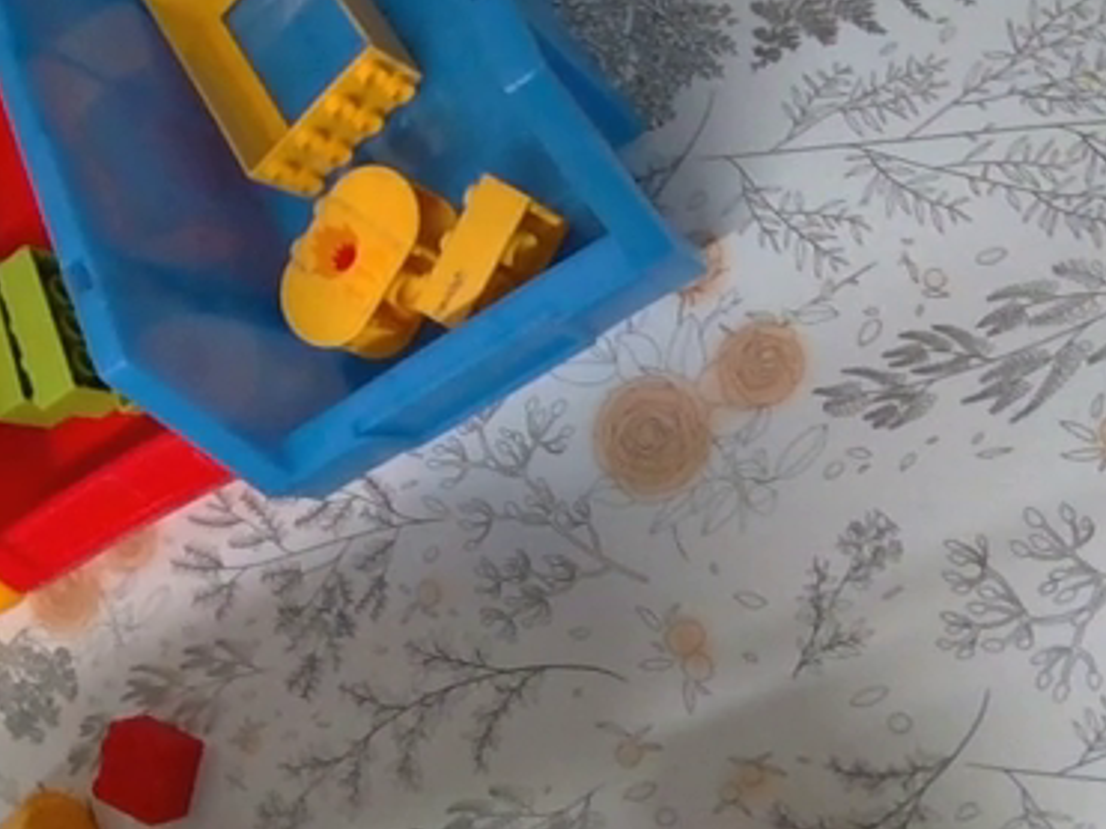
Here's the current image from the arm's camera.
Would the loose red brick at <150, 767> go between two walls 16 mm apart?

no

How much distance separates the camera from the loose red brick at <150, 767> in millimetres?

438 mm

